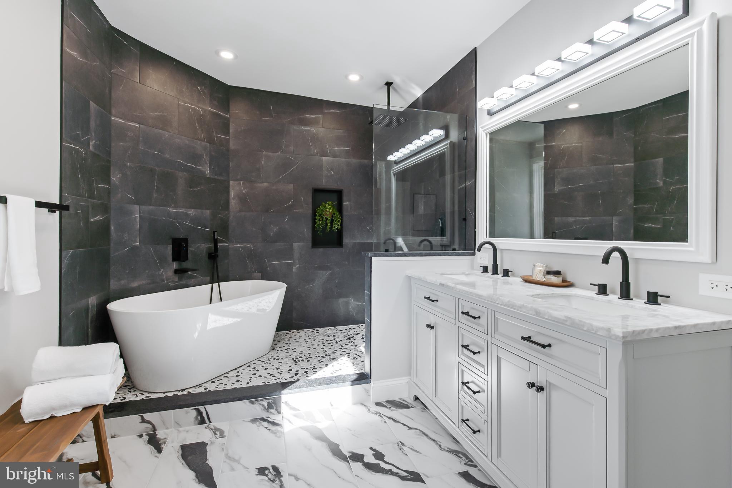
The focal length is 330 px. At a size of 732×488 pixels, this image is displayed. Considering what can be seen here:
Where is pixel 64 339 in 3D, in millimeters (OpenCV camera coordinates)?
(-1901, 602, 2104)

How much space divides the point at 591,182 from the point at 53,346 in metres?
3.11

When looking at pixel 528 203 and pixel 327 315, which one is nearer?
pixel 528 203

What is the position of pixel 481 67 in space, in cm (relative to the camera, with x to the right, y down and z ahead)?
(94, -144, 272)

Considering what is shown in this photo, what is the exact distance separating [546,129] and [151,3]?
2828 millimetres

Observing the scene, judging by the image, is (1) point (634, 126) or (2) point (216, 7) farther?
(2) point (216, 7)

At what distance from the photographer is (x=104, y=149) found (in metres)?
2.64

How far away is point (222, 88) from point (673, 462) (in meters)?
4.30

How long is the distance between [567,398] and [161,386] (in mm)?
2489

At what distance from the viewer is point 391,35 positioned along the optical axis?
8.71 feet

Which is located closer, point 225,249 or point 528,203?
point 528,203

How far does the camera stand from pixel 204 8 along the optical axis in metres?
2.37

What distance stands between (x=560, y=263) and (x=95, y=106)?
342cm

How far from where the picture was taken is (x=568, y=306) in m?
1.34

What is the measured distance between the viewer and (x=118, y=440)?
1.99 m

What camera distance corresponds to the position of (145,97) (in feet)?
9.68

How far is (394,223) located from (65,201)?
226cm

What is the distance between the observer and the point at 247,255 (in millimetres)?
3738

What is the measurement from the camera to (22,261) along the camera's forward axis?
1508mm

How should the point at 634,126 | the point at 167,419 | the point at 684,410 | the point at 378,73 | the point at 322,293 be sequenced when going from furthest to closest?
the point at 322,293 > the point at 378,73 > the point at 167,419 > the point at 634,126 > the point at 684,410

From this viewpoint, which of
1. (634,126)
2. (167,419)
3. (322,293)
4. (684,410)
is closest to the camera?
(684,410)

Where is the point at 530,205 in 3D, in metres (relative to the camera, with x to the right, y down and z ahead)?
(1.08, -0.26, 2.20)

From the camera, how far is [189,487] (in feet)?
5.39
